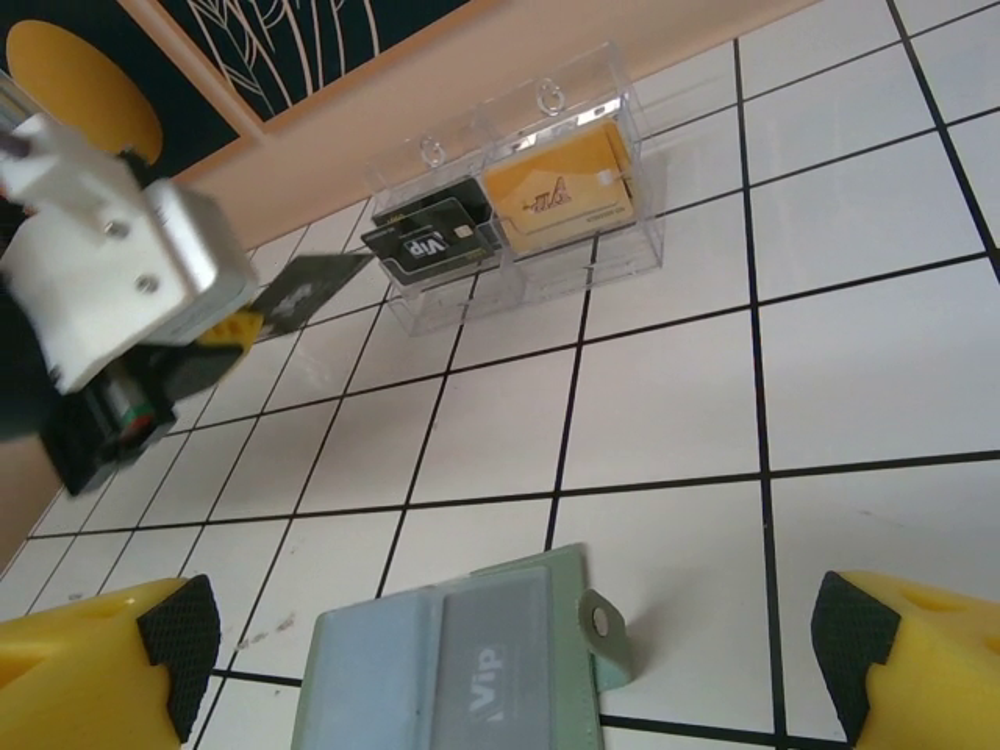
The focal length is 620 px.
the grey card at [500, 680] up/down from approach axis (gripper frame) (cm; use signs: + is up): -15.6
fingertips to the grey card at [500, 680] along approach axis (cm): 10.8
